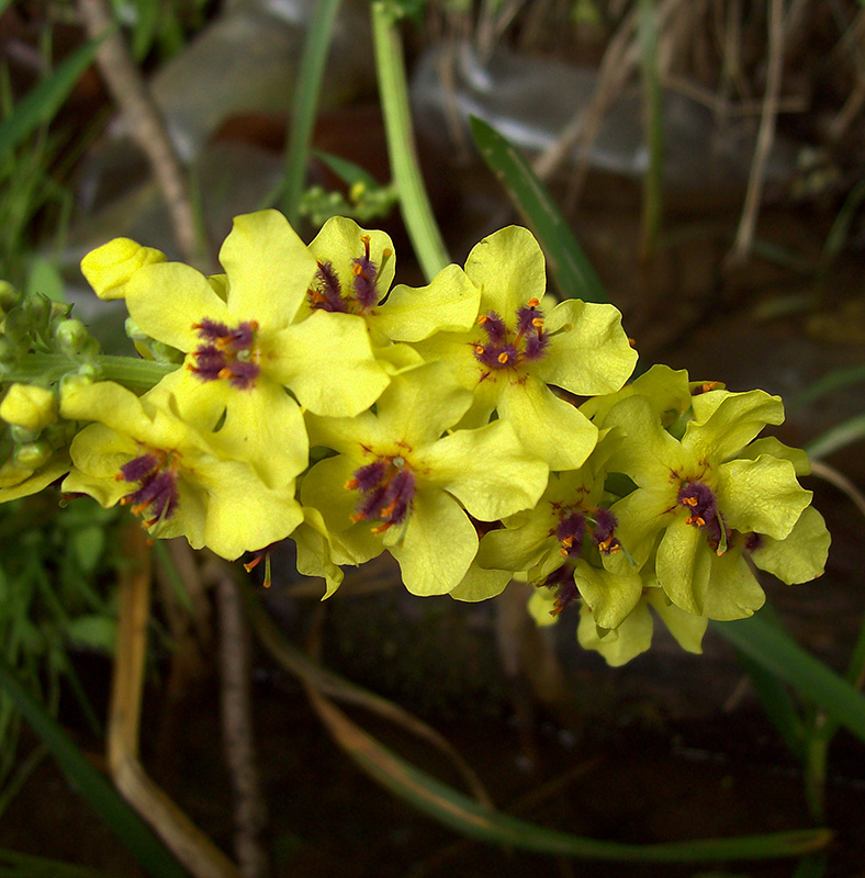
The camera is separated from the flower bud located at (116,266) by 95 mm.
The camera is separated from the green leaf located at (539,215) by 121 mm.
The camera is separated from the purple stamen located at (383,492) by 92 mm.
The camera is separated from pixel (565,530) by 94 mm.
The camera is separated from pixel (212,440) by 90 mm.
